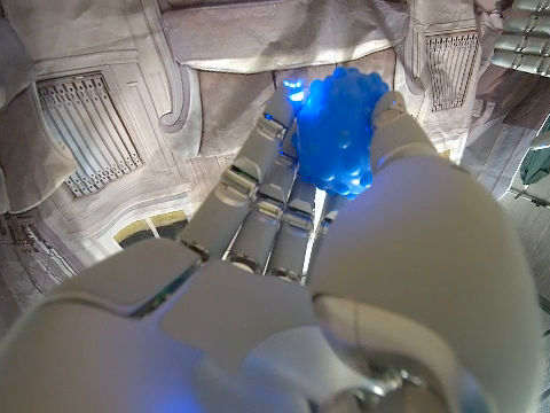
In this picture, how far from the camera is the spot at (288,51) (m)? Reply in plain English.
Somewhere near 0.553 meters.
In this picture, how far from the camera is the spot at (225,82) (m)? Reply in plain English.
Somewhere near 0.560 meters.
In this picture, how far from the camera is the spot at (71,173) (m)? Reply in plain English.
Somewhere near 0.516 meters.
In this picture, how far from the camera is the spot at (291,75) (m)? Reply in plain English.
Somewhere near 0.560 meters.
